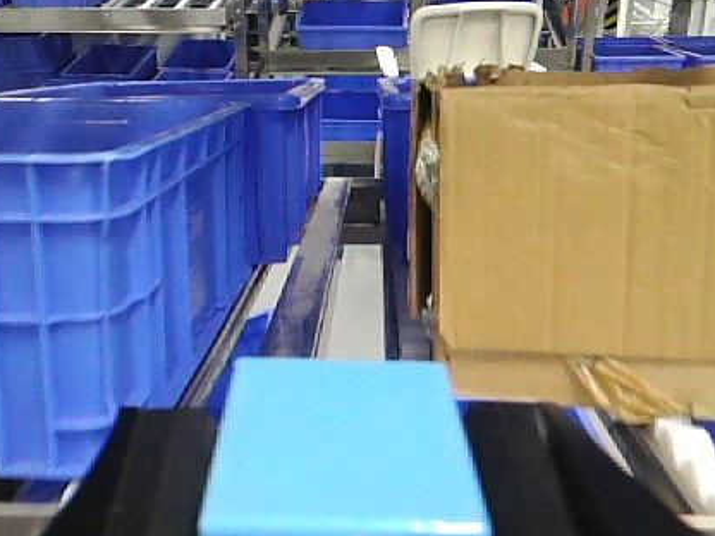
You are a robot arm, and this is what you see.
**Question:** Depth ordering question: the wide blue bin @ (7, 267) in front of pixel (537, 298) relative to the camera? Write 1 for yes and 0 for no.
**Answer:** 1

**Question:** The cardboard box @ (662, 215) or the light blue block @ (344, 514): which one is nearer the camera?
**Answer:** light blue block

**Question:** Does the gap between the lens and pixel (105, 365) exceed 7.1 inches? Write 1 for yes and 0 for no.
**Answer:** 1

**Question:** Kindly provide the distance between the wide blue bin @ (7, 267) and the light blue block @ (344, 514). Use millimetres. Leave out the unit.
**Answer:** 348

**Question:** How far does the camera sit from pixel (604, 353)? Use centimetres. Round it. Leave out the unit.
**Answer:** 50

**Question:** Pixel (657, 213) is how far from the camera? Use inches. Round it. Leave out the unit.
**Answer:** 19

